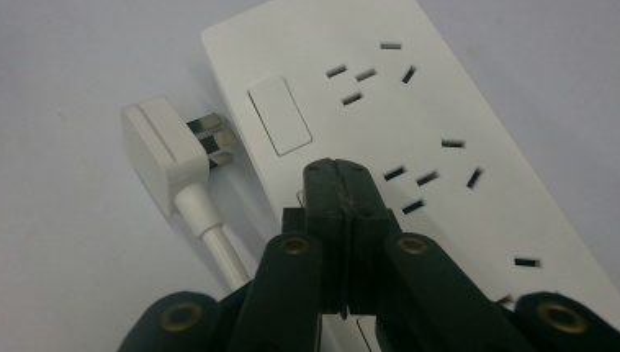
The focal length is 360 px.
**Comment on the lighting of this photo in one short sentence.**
The lighting is dim and soft, giving the scene a greyish look.

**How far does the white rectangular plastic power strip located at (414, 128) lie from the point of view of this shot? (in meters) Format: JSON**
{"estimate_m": 0.12}

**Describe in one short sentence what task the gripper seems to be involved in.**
The gripper seems to be positioned over a power strip, perhaps to press a switch or handle its plug.

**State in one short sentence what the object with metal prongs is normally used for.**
It is a plug, normally inserted into a wall socket to draw electrical power.

